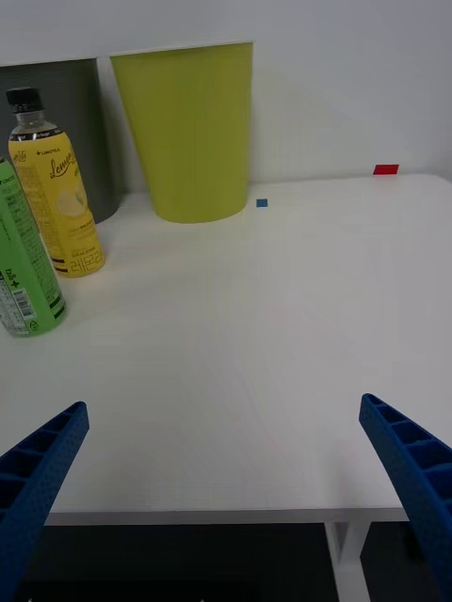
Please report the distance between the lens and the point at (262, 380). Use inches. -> 11.9 inches
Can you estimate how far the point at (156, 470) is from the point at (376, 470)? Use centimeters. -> 14.1 centimeters
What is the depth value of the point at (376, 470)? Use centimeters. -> 23.2 centimeters
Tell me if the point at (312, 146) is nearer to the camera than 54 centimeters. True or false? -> false
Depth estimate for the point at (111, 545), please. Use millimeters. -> 1024 millimeters
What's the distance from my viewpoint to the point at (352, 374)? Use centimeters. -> 29.9 centimeters
